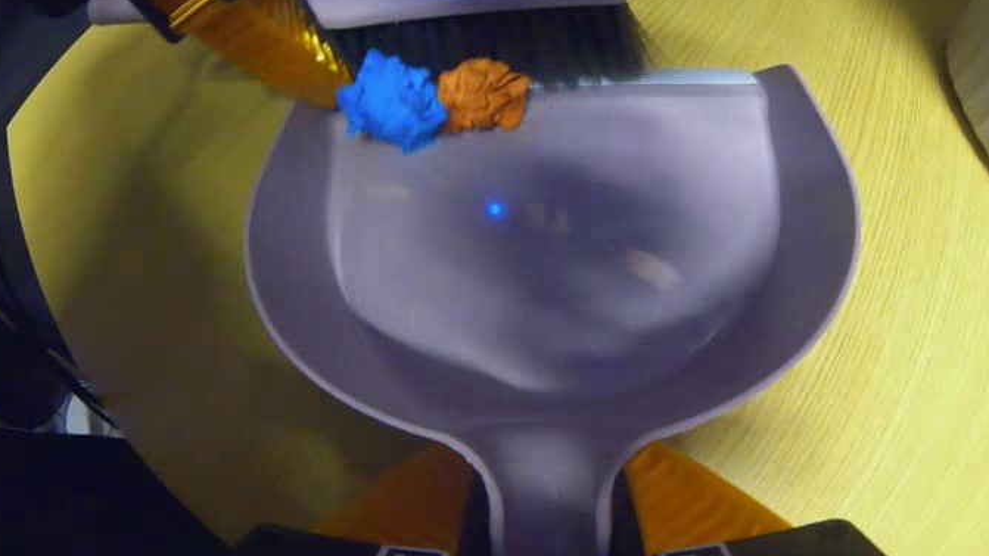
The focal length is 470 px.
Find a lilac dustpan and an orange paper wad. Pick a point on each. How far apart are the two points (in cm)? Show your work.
Lilac dustpan: at (559, 260), depth ~ 16.0 cm
Orange paper wad: at (482, 95), depth ~ 16.4 cm
Difference across the image ~ 7.2 cm
Depth difference = 16.4 - 16.0 = 0.4 cm
Distance = sqrt(difference across the image**2 + depth difference**2) = sqrt(7.2**2 + 0.4**2) = 7.2 cm
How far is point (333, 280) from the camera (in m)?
0.16
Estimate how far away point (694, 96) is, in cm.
17.1
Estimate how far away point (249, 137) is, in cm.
18.7
